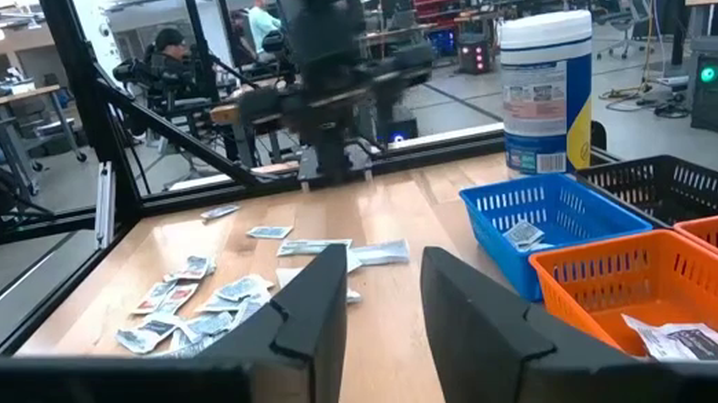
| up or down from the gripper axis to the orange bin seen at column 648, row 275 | down |
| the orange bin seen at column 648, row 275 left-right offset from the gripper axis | right: 23.3 cm |
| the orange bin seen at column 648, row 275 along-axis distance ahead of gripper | 21.6 cm |
